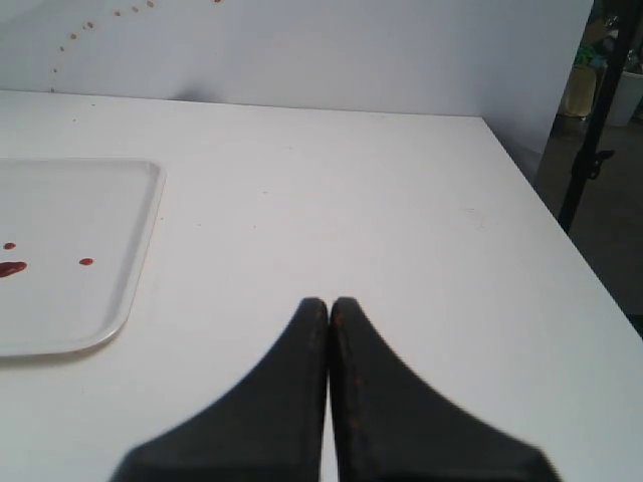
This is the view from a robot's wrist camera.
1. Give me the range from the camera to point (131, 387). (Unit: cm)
31.3 centimetres, roughly.
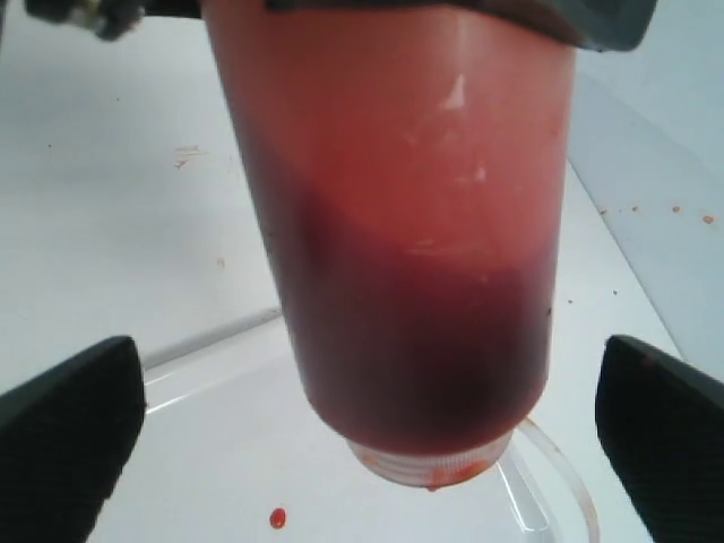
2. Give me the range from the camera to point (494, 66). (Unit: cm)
7.6 centimetres, roughly.
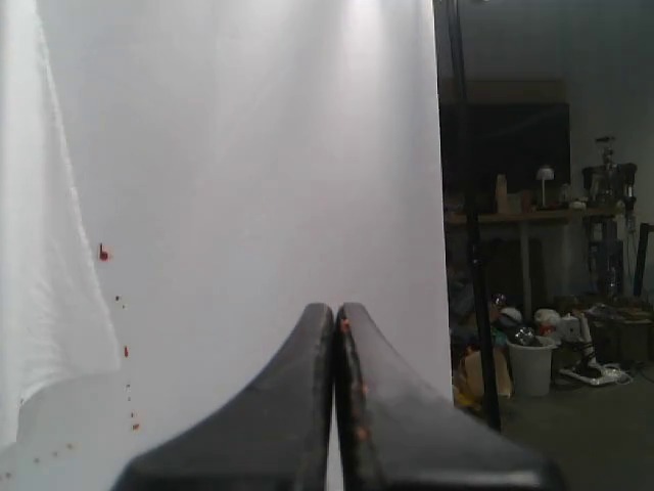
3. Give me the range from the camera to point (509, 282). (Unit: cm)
406.9 centimetres, roughly.
